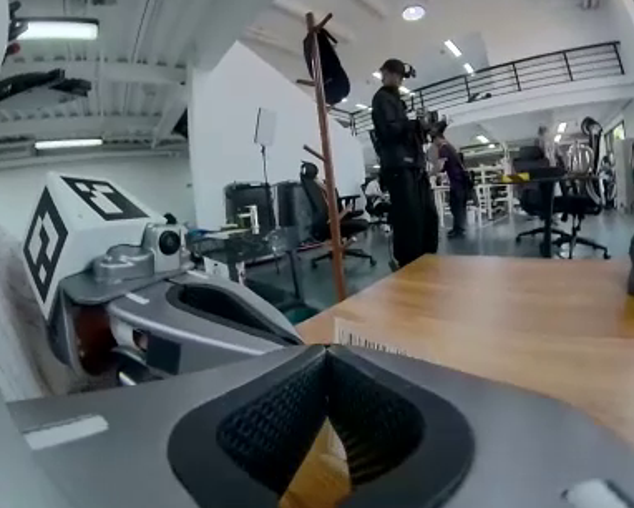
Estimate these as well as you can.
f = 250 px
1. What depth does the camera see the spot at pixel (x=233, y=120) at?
277 centimetres
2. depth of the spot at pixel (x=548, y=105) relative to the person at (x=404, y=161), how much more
184 centimetres
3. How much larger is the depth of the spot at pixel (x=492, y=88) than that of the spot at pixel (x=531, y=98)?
55 centimetres
